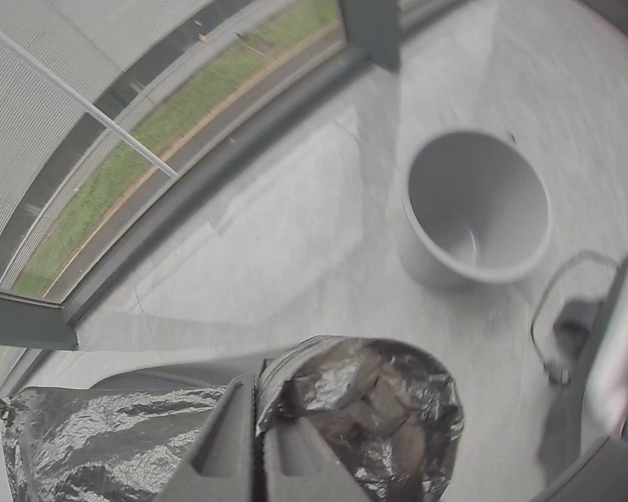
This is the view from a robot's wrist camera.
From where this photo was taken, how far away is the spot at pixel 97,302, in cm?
65.2cm.
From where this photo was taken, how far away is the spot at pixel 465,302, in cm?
50.0cm.
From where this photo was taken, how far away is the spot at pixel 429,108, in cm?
64.6cm.
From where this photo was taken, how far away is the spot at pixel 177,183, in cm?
66.2cm.
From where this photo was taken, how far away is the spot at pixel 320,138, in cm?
67.9cm.
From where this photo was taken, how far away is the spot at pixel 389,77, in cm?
69.9cm.
